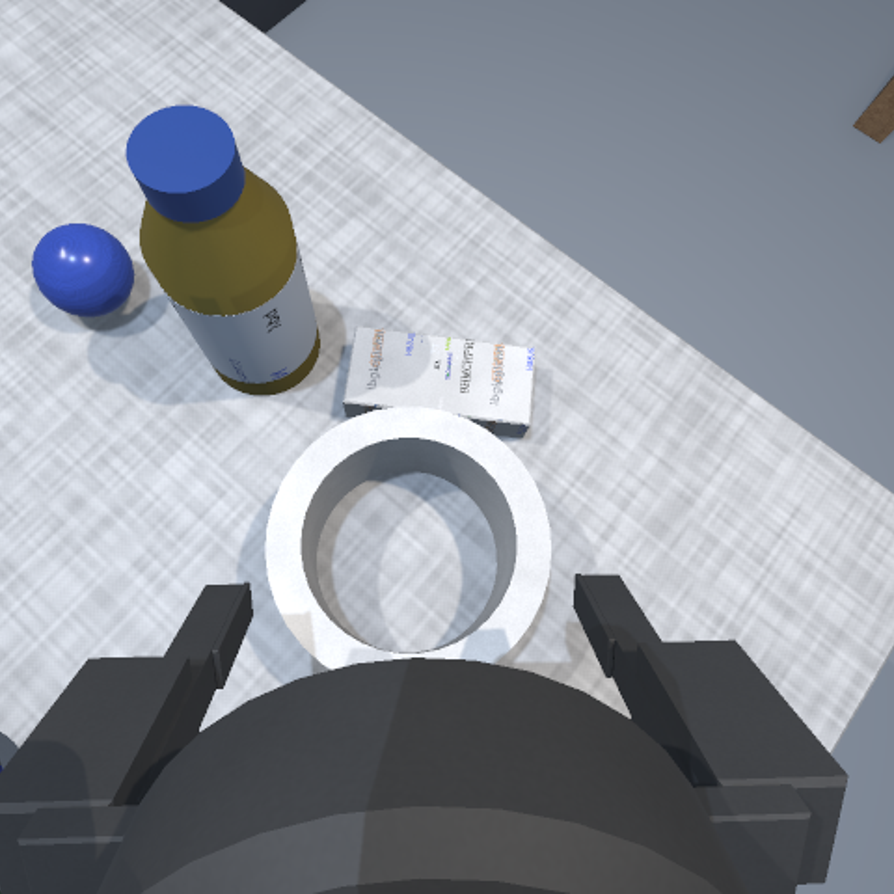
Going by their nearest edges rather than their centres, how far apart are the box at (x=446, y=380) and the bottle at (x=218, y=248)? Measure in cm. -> 1.7
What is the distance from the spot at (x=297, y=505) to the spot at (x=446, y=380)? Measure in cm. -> 8.7
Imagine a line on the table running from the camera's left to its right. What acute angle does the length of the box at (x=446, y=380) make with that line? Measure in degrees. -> 6
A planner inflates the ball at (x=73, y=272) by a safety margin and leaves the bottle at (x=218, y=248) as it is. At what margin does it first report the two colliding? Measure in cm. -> 3.5
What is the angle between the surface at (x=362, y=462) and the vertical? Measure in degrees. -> 0
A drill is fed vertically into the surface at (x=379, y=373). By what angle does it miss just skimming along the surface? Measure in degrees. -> 90
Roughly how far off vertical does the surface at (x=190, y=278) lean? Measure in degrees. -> 26
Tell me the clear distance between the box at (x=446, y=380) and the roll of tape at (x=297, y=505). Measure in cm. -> 0.9
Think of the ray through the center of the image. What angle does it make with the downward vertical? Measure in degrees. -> 18
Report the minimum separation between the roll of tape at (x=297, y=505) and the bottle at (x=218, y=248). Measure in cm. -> 4.2
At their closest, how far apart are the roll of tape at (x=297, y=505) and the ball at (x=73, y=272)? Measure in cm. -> 11.8
